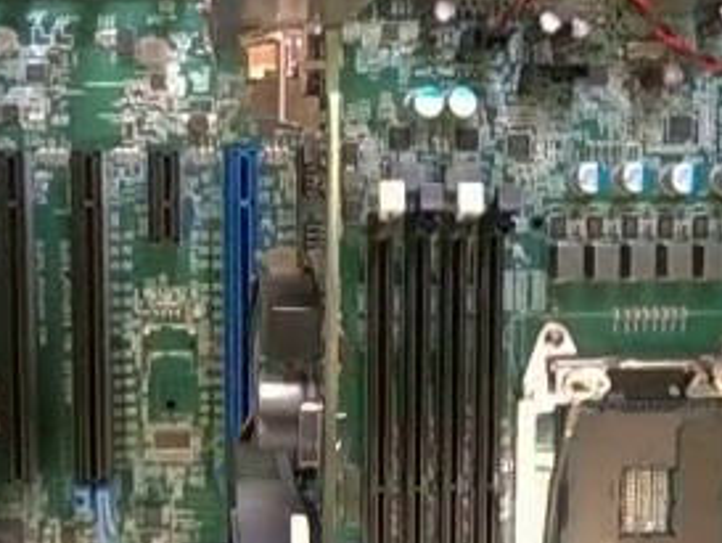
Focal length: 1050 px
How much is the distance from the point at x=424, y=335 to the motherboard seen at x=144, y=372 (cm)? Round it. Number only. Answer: 8
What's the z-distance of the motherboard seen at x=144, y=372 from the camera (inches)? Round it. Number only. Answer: 11
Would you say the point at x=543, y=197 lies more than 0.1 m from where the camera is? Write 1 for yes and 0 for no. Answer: 1
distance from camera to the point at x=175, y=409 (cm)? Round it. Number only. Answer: 28
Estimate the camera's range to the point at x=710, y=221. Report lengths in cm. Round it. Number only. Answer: 31
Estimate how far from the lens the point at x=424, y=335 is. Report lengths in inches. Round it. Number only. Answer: 11
